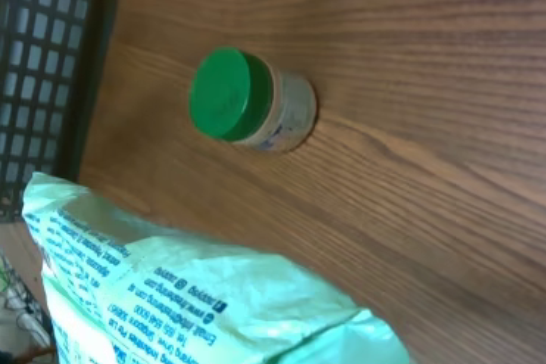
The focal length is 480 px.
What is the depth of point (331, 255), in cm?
37.8
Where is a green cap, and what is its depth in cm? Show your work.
Position in the image: (231, 87)
Opposite edges: (215, 138), (246, 54)
Span in pixels = √((246 − 215)² + (138 − 54)²) = 90 px
Physical span ≈ 6.3 cm
Depth = focal length × physical span / span in pixels = 480 × 6.3 / 90 = 33.6 cm
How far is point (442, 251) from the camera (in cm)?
31.7
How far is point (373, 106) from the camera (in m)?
0.354
